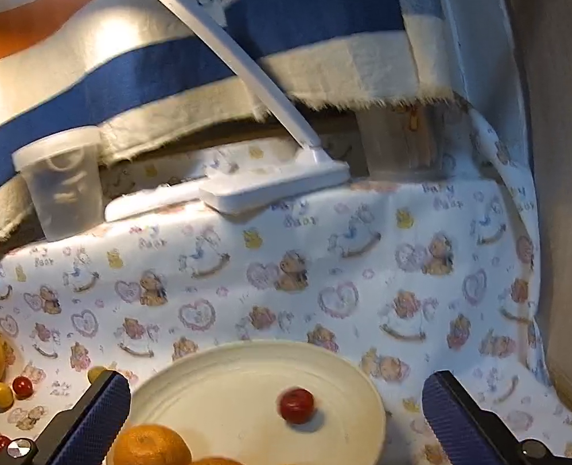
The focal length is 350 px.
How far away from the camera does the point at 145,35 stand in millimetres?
306

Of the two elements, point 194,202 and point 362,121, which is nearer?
point 362,121

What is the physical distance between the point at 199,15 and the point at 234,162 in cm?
18.0

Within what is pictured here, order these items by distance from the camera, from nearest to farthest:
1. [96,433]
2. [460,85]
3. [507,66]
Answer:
[96,433], [507,66], [460,85]

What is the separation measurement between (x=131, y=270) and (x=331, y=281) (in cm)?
18.6

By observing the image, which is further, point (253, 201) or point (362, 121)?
point (362, 121)

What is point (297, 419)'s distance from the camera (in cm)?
22.3

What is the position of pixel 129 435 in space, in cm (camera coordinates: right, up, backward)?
(-10.0, -12.6, -18.0)

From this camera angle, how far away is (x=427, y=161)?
0.30 meters

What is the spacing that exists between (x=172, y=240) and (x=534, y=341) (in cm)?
34.8

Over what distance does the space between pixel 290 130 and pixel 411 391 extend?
26.7 cm

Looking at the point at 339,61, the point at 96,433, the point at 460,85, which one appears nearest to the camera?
the point at 96,433

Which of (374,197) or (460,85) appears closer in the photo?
(374,197)

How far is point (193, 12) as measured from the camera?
9.84 inches

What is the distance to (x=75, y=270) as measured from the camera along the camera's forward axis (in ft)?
1.00

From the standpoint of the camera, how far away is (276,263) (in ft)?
1.00

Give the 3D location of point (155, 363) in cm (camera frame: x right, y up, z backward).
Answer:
(-13.3, -13.0, -32.2)

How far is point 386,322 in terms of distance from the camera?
0.30 metres

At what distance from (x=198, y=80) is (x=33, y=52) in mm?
223

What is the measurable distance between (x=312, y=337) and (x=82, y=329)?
24.8 centimetres

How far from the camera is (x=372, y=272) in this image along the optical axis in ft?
1.00

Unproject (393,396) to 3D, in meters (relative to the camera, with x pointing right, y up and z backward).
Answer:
(0.096, -0.142, -0.276)

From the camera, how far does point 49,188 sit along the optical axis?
0.999 feet
